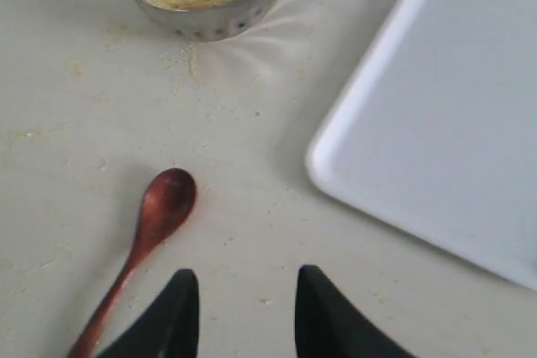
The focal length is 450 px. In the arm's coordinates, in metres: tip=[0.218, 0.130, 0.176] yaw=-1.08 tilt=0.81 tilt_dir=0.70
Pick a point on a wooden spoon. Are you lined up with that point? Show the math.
Wooden spoon: pixel (168, 200)
Spot straight below the gripper: (300, 350)
Offset right in the image ≈ -0.094 m
Offset up in the image ≈ 0.105 m
Image right, in the arm's axes = (cos(yaw), sin(yaw)) = (cos(-1.08), sin(-1.08)) = (0.471, -0.882)
Image up, in the arm's axes = (-sin(yaw), cos(yaw)) = (0.882, 0.471)
Move = offset right · image right + offset up · image up = -0.094 · (0.471, -0.882) + 0.105 · (0.882, 0.471) = (0.048, 0.132) m
Target = tip + move = (0.218, 0.130) + (0.048, 0.132) = (0.266, 0.262) m
Length of the move = √(0.048² + 0.132²) = 0.140 m
Lined up (within 0.02 m)? 0.140 ≥ 0.02, so no
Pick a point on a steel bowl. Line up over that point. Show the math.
Steel bowl: pixel (223, 21)
Spot straight below the gripper: (300, 350)
Offset right in the image ≈ -0.047 m
Offset up in the image ≈ 0.236 m
Image right, in the arm's axes = (cos(yaw), sin(yaw)) = (cos(-1.08), sin(-1.08)) = (0.471, -0.882)
Image up, in the arm's axes = (-sin(yaw), cos(yaw)) = (0.882, 0.471)
Move = offset right · image right + offset up · image up = -0.047 · (0.471, -0.882) + 0.236 · (0.882, 0.471) = (0.186, 0.153) m
Target = tip + move = (0.218, 0.130) + (0.186, 0.153) = (0.404, 0.283) m
Length of the move = √(0.186² + 0.153²) = 0.241 m
Lined up before the move (within 0.02 m)? 0.241 ≥ 0.02, so no
